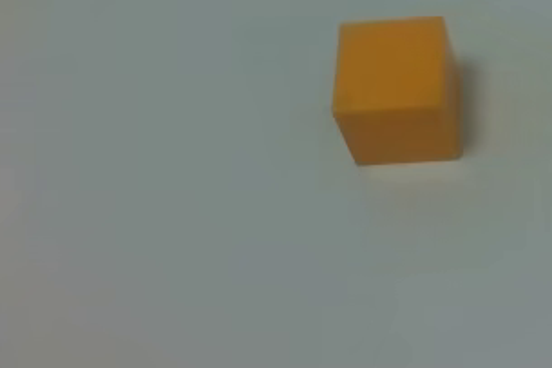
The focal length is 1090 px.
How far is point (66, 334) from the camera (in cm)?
40.4
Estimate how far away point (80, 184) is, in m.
0.44
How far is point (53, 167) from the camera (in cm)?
45.3
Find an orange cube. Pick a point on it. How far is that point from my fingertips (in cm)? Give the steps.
Where the fingertips would meet: pixel (386, 332), depth ≈ 12.0 cm
Orange cube: pixel (395, 89), depth ≈ 37.6 cm
Ahead = object depth − fingertip depth = 37.6 − 12.0 = 25.6 cm
Right of the fingertips ≈ 1.3 cm
Down from the fingertips ≈ -1.8 cm
Distance = √(ahead² + right² + down²) = √(25.6² + 1.3² + (-1.8)²) = 25.7 cm
